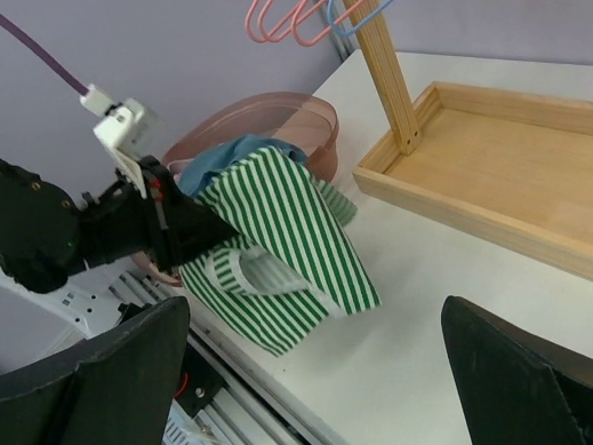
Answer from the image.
<question>Check whether the spot at pixel <563, 152> lies at a greater depth than the spot at pixel <177, 69>.</question>
<answer>no</answer>
<question>Which is nearer to the camera, would you say: the spot at pixel <161, 312> or the spot at pixel <489, 304>? Reply in plain English.</question>
<answer>Weighing the spot at pixel <161, 312> against the spot at pixel <489, 304> for camera distance, the nearer is the spot at pixel <161, 312>.</answer>
<question>At what distance from the camera does the spot at pixel <326, 330> appear? Reply in plain English.</question>
<answer>The estimated depth of the spot at pixel <326, 330> from the camera is 63.2 cm.</answer>
<question>How far from the camera would you say the spot at pixel <47, 112> is? Reply in plain English.</question>
<answer>The spot at pixel <47, 112> is at a depth of 77.2 cm.</answer>
